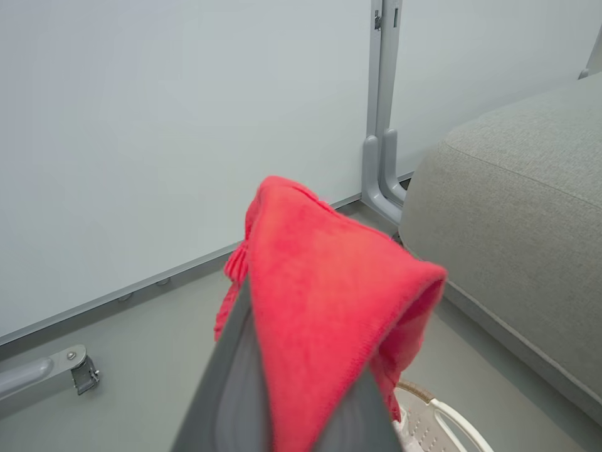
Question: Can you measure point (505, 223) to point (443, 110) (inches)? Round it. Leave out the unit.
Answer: 21

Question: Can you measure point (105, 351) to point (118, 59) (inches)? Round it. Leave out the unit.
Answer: 21

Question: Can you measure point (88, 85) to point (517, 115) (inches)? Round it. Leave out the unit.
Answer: 26

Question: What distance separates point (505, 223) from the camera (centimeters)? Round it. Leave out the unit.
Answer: 42

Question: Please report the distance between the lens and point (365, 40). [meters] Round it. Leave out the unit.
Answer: 0.61

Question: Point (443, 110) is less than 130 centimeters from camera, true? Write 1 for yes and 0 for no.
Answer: 1

